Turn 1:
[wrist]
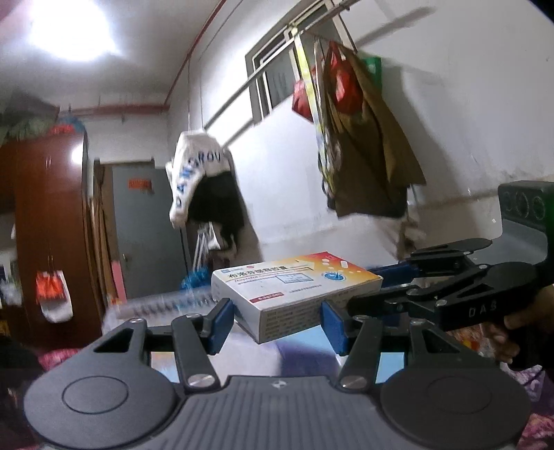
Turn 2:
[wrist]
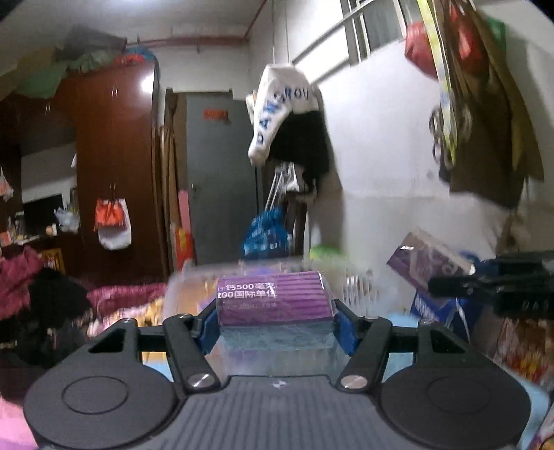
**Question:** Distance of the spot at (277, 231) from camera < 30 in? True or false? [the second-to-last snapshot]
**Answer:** False

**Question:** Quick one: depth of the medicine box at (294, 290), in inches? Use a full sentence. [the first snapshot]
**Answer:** The scene depth at the medicine box at (294, 290) is 6.0 in.

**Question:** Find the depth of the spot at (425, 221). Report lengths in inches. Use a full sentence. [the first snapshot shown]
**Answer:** Relative to the camera, the spot at (425, 221) sits at a depth of 29.2 in.

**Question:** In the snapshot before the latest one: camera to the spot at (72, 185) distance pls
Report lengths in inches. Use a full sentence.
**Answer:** The spot at (72, 185) is at a depth of 72.0 in.

